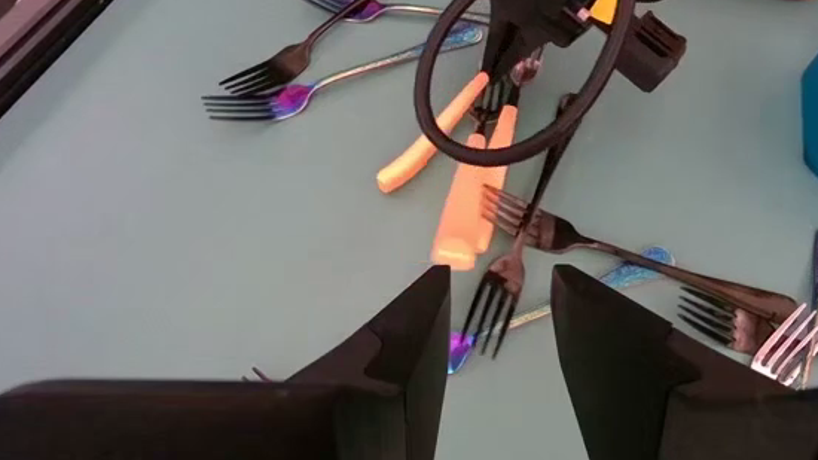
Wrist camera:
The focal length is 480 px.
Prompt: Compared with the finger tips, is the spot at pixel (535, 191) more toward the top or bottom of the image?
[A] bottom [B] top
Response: [B] top

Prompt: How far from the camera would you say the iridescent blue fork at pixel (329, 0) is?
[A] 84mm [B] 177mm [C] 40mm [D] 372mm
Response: [D] 372mm

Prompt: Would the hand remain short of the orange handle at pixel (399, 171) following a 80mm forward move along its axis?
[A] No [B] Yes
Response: [B] Yes

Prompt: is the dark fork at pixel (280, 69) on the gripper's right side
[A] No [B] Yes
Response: [A] No

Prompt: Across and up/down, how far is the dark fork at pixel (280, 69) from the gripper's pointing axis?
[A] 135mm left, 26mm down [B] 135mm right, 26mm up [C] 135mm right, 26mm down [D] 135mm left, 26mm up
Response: [D] 135mm left, 26mm up

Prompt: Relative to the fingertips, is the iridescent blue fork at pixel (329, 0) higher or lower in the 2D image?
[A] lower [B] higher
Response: [B] higher

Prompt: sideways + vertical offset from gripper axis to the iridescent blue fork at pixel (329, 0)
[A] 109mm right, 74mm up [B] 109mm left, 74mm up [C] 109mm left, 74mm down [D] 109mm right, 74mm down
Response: [B] 109mm left, 74mm up

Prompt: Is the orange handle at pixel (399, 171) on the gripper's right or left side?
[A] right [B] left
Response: [B] left

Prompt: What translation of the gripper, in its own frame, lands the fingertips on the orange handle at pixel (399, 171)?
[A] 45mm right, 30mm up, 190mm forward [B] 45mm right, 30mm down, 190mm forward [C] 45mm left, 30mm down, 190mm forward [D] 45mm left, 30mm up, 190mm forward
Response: [C] 45mm left, 30mm down, 190mm forward

